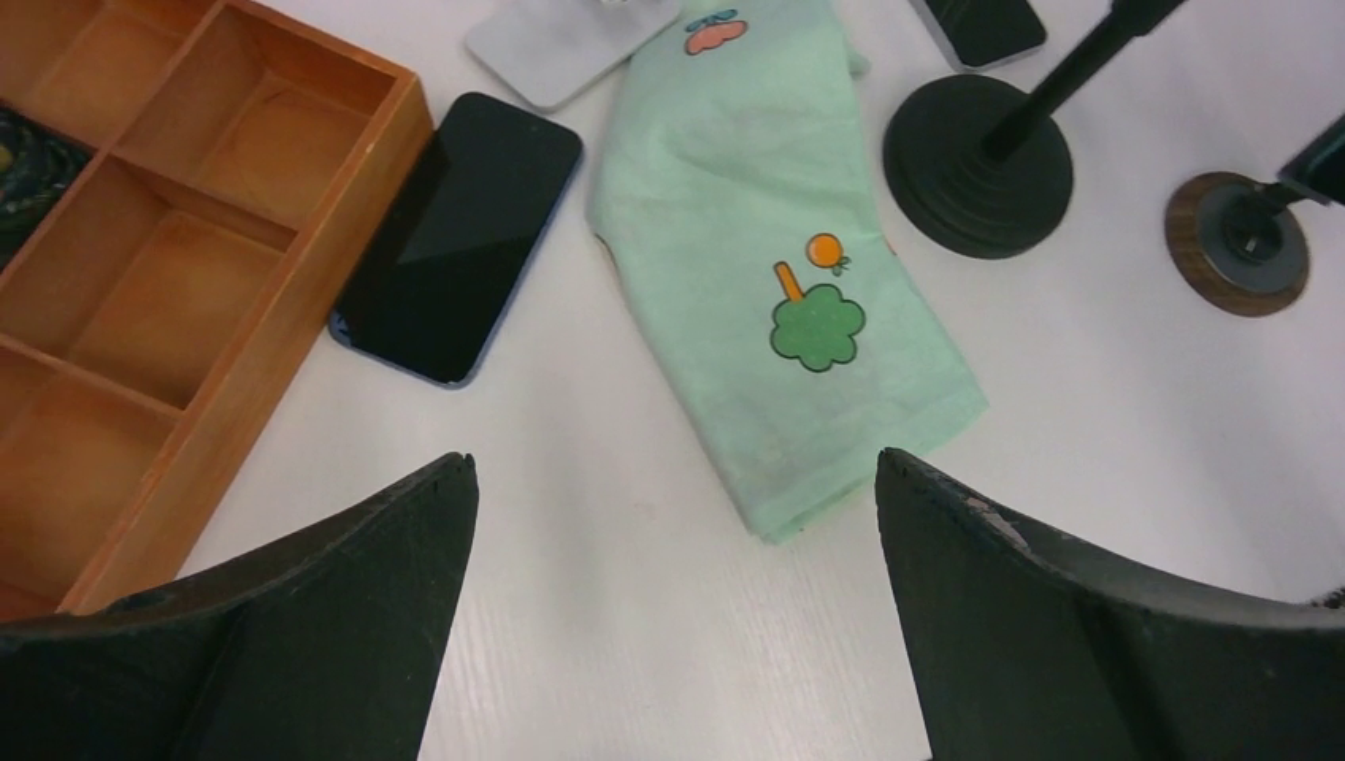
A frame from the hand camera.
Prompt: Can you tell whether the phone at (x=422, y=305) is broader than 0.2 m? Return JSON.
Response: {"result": false}

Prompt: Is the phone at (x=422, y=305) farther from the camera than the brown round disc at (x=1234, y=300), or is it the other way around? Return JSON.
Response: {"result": "brown round disc"}

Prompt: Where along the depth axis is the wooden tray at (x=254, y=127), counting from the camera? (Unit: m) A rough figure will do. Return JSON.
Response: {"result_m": 0.33}

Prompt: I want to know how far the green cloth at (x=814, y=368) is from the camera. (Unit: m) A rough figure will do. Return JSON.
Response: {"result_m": 0.34}

